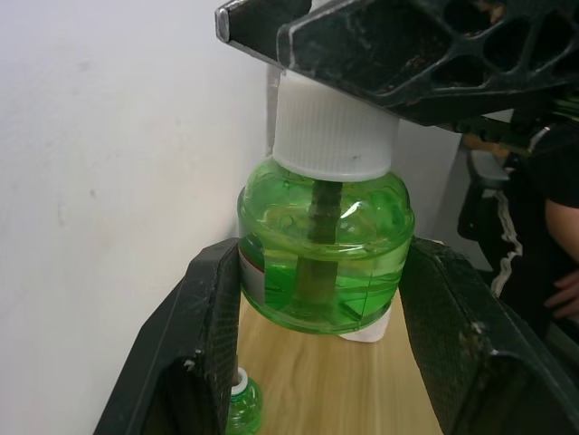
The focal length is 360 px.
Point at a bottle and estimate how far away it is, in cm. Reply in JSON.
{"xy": [324, 212], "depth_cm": 7.0}
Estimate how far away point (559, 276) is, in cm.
78.8
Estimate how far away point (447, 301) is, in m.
0.067
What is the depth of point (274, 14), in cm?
7.8
